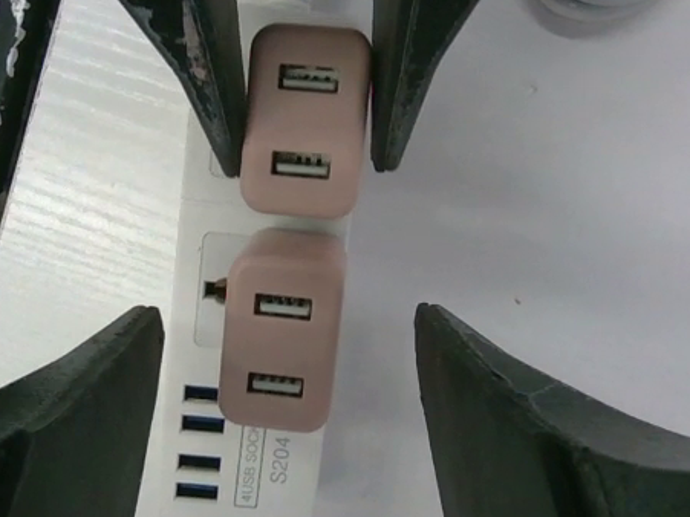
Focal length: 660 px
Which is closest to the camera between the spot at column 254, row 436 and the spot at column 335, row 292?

the spot at column 335, row 292

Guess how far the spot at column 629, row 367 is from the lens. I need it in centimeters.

23.9 centimetres

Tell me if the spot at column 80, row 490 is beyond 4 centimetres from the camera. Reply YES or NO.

YES

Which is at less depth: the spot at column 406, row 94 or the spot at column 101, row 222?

the spot at column 406, row 94

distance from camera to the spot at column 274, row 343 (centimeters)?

14.4 centimetres

